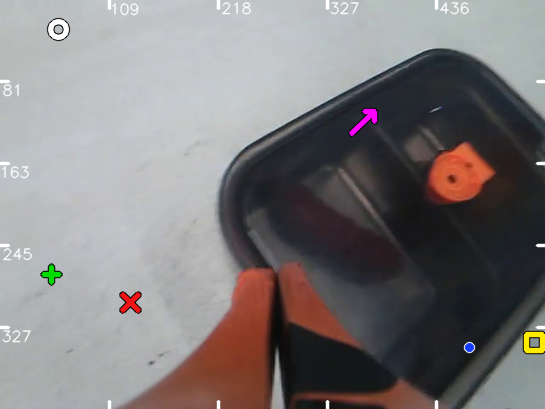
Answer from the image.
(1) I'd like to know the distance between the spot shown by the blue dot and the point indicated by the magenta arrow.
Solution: The distance is about 0.138 m.
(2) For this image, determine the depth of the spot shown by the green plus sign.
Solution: 0.231 m from the camera.
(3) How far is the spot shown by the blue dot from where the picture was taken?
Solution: About 0.209 m from the camera.
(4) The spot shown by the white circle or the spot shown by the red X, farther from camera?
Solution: The more distant is the spot shown by the white circle.
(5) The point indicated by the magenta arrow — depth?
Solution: 0.257 m or so.
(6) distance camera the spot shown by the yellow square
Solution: Looks like 0.292 m.
